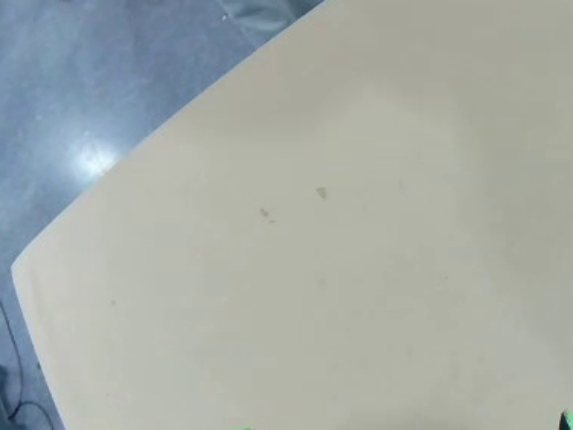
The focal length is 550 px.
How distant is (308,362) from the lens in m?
0.456

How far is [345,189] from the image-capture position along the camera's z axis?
0.490 meters

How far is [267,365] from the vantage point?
46.9cm

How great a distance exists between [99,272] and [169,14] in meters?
1.606

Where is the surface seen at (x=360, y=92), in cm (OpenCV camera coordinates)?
(6.9, -11.7, 51.3)

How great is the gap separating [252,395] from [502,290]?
23.2 centimetres

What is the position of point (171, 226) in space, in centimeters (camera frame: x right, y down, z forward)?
(-11.7, 1.1, 55.0)

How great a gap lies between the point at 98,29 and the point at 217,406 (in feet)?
6.490

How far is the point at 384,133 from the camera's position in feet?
1.613

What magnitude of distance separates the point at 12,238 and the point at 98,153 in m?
0.492

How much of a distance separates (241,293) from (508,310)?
235 mm

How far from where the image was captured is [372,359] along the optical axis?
1.429 feet

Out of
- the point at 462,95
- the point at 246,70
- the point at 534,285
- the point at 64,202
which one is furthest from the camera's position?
the point at 64,202

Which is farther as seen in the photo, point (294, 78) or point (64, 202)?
point (64, 202)

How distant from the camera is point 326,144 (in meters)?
0.510

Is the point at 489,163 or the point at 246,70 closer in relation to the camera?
the point at 489,163

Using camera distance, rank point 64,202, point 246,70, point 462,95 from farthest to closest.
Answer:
point 64,202 → point 246,70 → point 462,95

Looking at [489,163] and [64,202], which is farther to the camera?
[64,202]

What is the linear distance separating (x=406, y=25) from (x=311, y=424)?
1.266 ft

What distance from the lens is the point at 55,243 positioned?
61.2 cm

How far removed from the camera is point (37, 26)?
226.8 cm

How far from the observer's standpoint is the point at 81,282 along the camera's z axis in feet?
1.897

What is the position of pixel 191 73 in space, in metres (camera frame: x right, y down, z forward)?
(-0.326, -0.476, 1.809)
